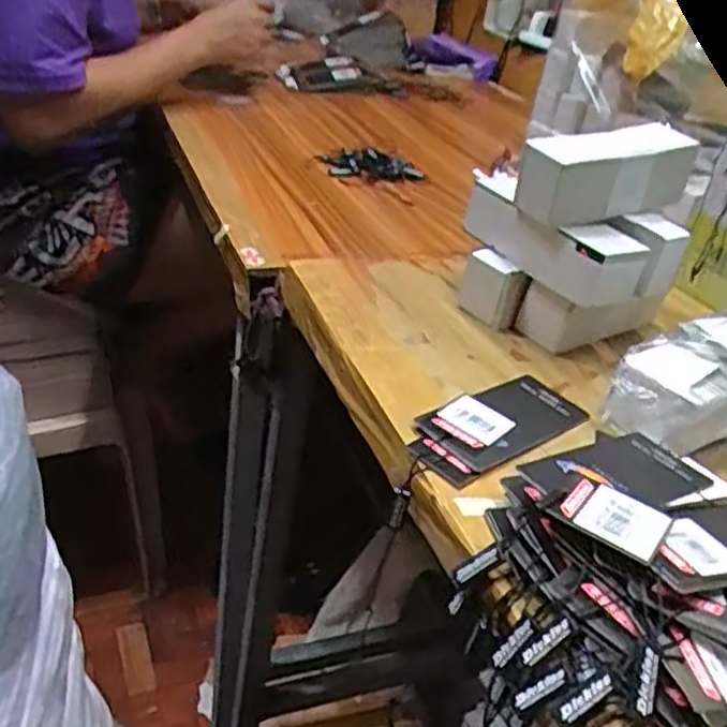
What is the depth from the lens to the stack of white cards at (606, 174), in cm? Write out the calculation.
Opposite edges: (517, 186), (694, 163)
Real size parallel to the image plane ≈ 11.7 cm
Size in pixels = √((694 - 517)² + (186 - 163)²) = 178 px
Focal length ≈ 770 px
Distance = focal length × real size / size in pixels = 770 × 11.7 / 178 = 50.6 cm
